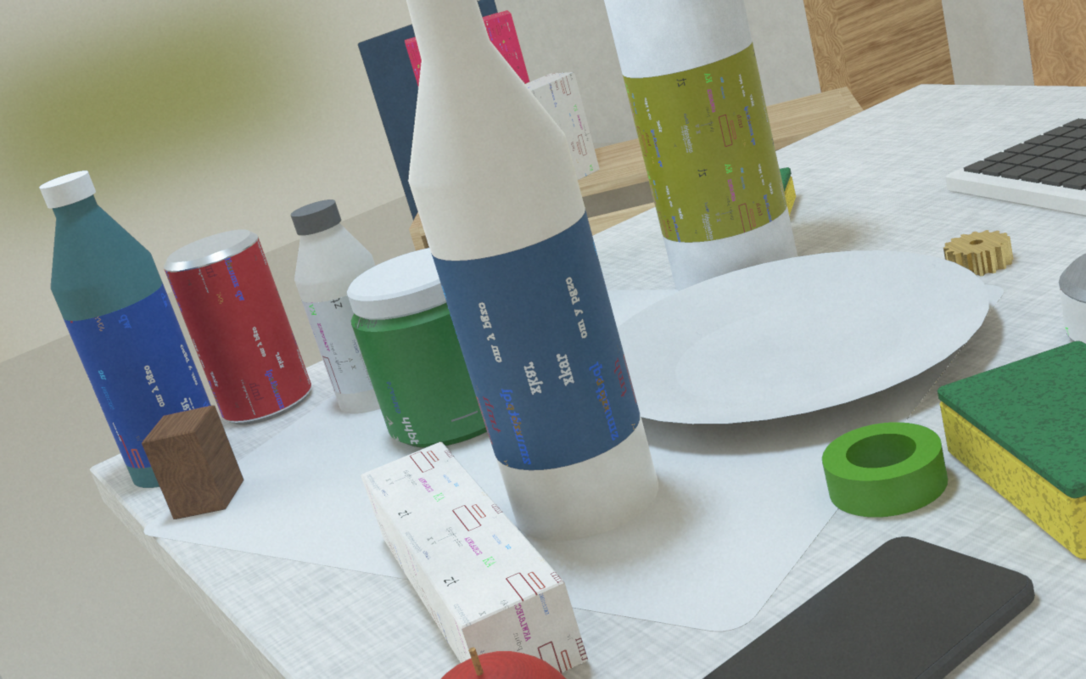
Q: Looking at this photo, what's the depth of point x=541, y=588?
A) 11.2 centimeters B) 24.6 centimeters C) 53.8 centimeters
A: C) 53.8 centimeters
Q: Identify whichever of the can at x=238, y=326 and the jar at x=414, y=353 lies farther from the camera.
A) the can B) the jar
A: A) the can
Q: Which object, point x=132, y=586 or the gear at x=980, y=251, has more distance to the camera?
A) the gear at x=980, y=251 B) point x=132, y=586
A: B) point x=132, y=586
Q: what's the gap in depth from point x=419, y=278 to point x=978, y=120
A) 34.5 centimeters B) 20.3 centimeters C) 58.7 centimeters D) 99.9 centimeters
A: A) 34.5 centimeters
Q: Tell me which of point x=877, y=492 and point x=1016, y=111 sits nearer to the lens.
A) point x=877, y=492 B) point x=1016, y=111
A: A) point x=877, y=492
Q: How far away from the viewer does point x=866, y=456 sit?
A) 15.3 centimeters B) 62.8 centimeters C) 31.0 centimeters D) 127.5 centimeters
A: B) 62.8 centimeters
